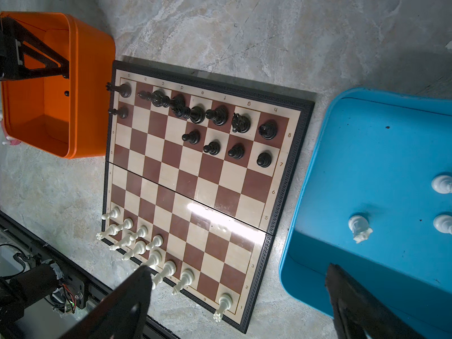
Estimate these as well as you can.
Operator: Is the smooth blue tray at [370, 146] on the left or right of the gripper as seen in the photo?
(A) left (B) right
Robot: B
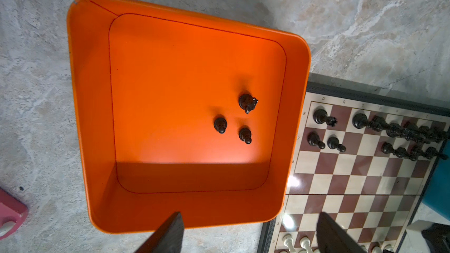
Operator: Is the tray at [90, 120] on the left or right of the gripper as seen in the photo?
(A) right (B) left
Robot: B
